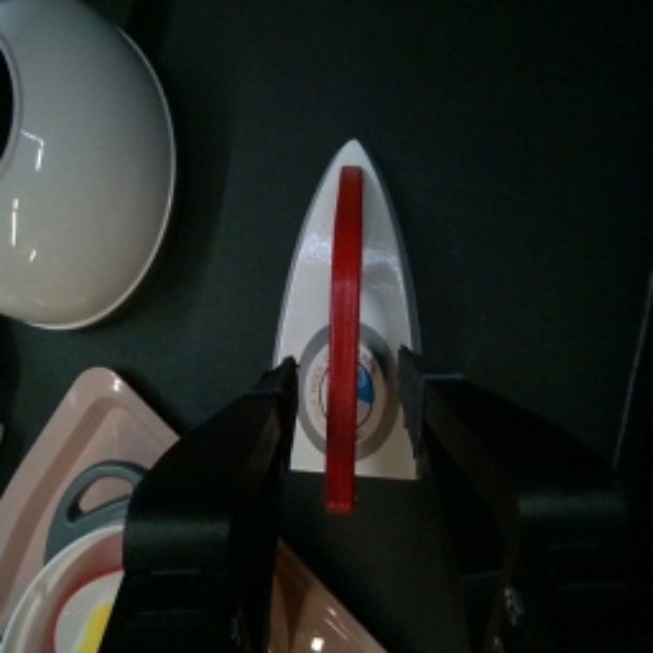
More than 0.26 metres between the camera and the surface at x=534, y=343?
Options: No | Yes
No
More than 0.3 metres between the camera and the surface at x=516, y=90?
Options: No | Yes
No
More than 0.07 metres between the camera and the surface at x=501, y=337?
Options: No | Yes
Yes
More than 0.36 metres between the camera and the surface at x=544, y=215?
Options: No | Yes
No
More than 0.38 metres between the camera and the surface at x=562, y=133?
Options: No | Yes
No
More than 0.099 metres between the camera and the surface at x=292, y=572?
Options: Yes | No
Yes
